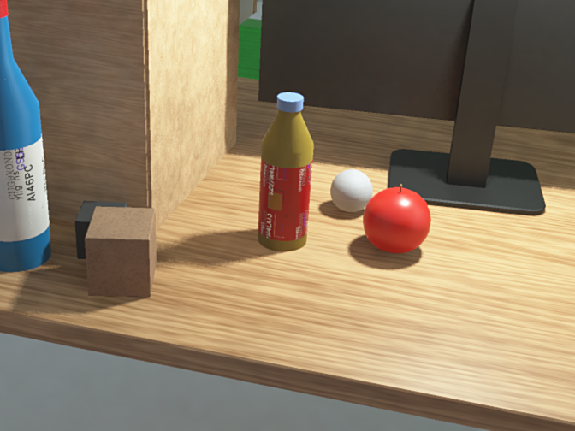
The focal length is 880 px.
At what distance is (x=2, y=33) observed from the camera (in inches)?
35.45

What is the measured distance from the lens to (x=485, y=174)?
1231 millimetres

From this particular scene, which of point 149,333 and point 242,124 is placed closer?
point 149,333

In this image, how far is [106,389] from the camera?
2.00 metres

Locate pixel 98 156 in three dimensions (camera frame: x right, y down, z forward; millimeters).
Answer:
(-226, -71, 1058)

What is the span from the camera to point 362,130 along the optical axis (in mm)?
1434

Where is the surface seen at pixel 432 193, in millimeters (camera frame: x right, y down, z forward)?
(202, -30, 1215)

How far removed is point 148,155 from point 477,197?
0.46 meters

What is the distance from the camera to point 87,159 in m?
1.06

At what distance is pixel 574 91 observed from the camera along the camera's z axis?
1.19m

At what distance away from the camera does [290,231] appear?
1060 mm

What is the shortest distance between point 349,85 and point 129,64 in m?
0.35

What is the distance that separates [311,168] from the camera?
1042mm

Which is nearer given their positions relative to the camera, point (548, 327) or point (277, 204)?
point (548, 327)

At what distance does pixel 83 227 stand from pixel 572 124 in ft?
2.21

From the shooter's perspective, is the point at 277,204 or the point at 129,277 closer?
the point at 129,277

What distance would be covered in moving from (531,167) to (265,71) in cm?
42.9
